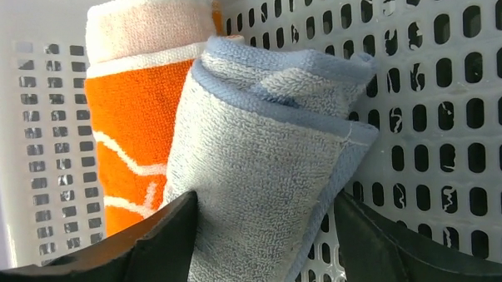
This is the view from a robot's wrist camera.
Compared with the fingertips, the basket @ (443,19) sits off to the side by 7 centimeters to the right.
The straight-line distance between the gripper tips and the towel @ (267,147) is 4 centimeters.
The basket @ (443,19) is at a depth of 12 centimeters.
